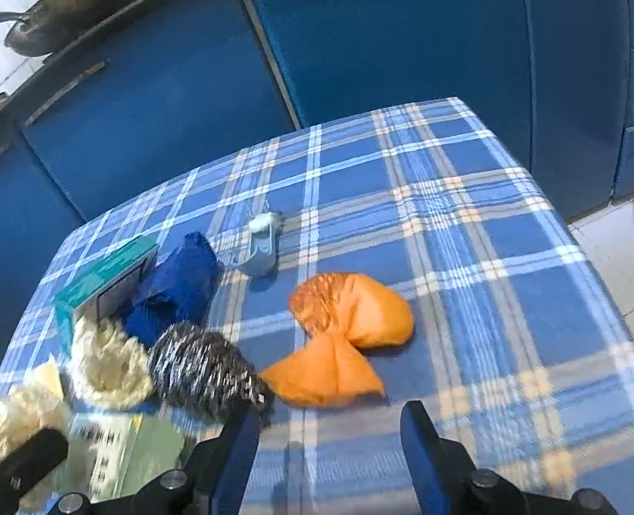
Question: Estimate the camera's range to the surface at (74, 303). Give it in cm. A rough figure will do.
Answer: About 17 centimetres.

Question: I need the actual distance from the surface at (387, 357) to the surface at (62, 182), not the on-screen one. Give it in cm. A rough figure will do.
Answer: About 57 centimetres.

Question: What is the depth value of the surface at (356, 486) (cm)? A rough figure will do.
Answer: About 12 centimetres.

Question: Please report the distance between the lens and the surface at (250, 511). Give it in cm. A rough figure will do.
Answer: About 13 centimetres.

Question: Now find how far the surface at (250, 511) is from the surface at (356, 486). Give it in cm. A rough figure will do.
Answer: About 5 centimetres.

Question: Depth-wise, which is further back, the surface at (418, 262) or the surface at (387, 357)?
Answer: The surface at (418, 262).

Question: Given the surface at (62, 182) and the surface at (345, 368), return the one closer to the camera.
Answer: The surface at (345, 368).

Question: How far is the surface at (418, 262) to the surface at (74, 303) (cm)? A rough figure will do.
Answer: About 20 centimetres.

